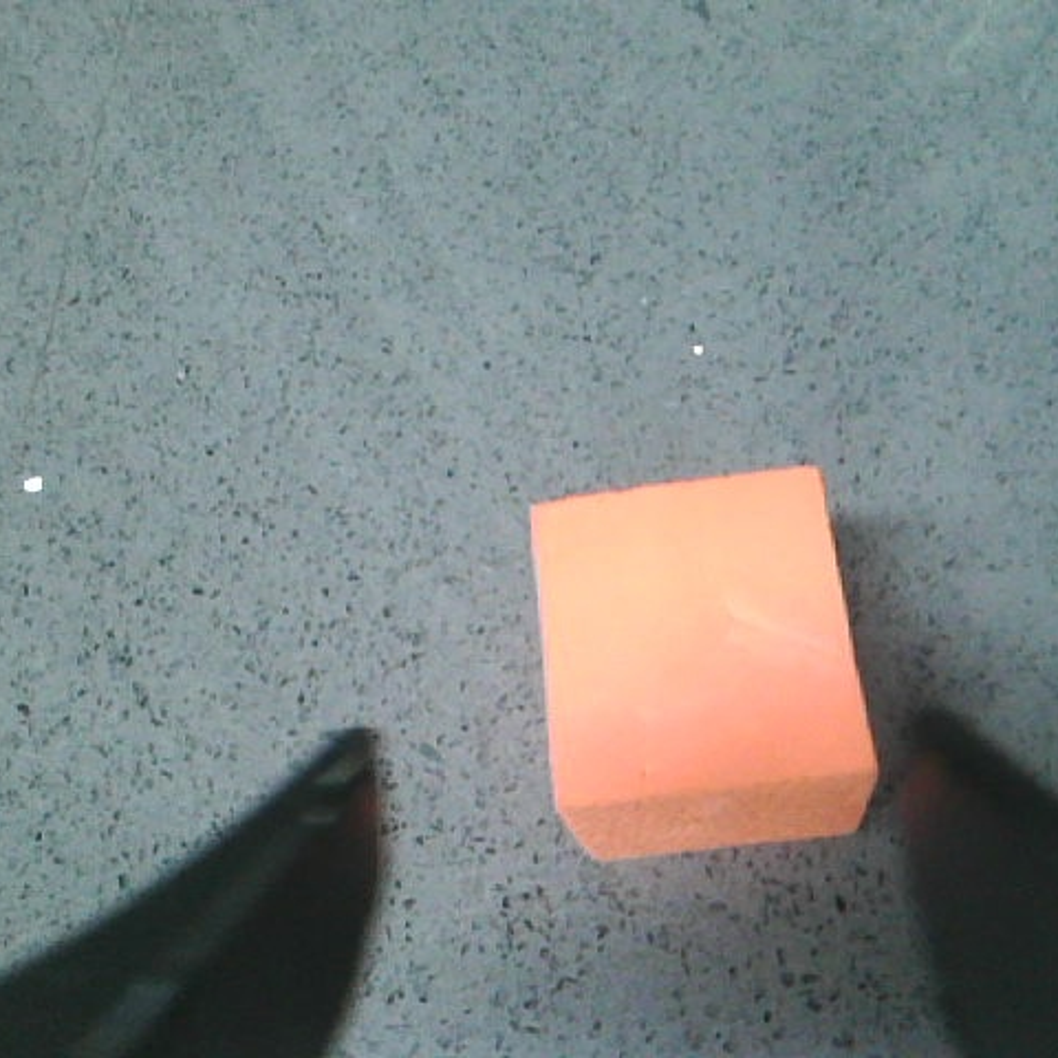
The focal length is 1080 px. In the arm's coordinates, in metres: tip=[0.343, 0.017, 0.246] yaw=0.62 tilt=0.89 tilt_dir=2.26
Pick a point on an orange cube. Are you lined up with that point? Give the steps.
Orange cube: pixel (706, 706)
Spot straight below the gripper: (729, 971)
Offset right in the image ≈ 0.001 m
Offset up in the image ≈ 0.036 m
Image right, in the arm's axes = (cos(yaw), sin(yaw)) = (cos(0.62), sin(0.62)) = (0.814, 0.581)
Image up, in the arm's axes = (-sin(yaw), cos(yaw)) = (-0.581, 0.814)
Move = offset right * image right + offset up * image up = 0.001 * (0.814, 0.581) + 0.036 * (-0.581, 0.814) = (-0.020, 0.030) m
Target = tip + move = (0.343, 0.017) + (-0.020, 0.030) = (0.323, 0.047) m
Length of the move = sqrt((-0.020)^2 + 0.030^2) = 0.036 m
Lined up (within 0.02 m)? 0.036 >= 0.02, so no
